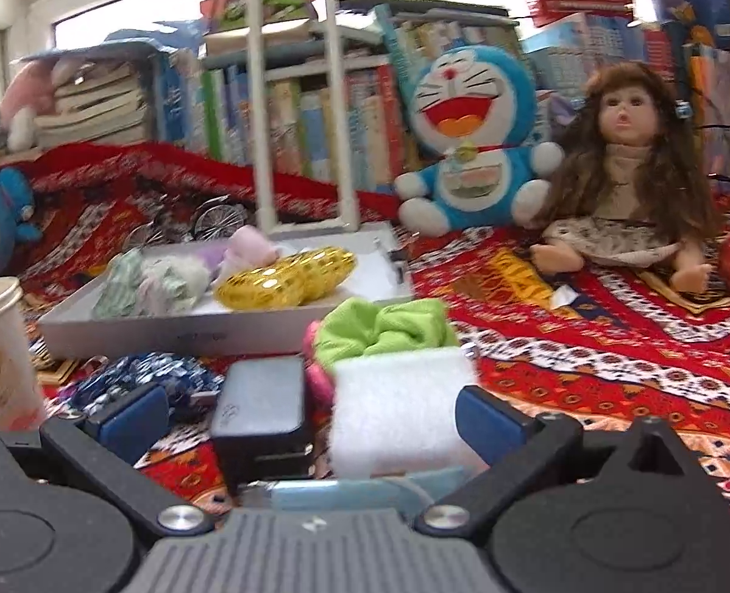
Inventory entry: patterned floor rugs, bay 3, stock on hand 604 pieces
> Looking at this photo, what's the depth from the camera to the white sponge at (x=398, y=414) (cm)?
16.8 centimetres
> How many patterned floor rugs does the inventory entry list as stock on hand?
The entry lists 604 pieces on hand.
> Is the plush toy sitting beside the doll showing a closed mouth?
No, the plush toy's mouth is wide open in a smile.
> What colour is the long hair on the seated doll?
Brown
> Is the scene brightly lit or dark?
Brightly lit
